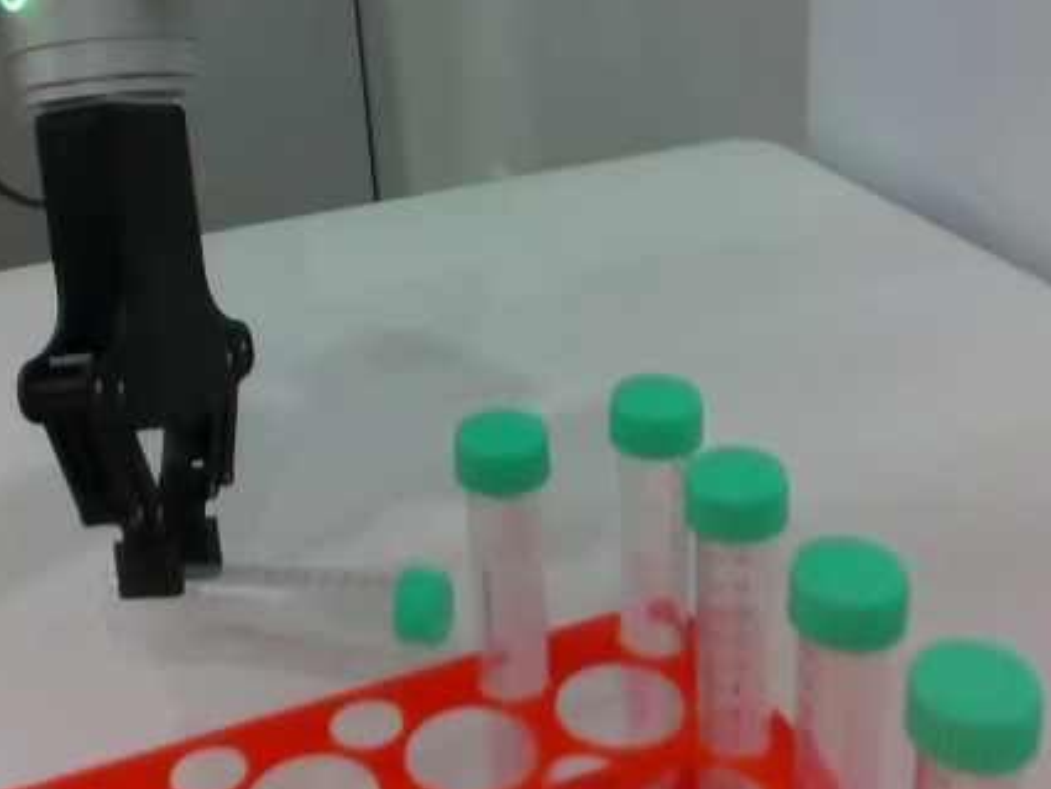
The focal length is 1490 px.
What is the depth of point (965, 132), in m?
0.730
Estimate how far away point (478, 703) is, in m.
0.347
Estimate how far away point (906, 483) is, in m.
0.526
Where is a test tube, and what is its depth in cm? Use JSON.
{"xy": [975, 698], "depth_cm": 23.6}
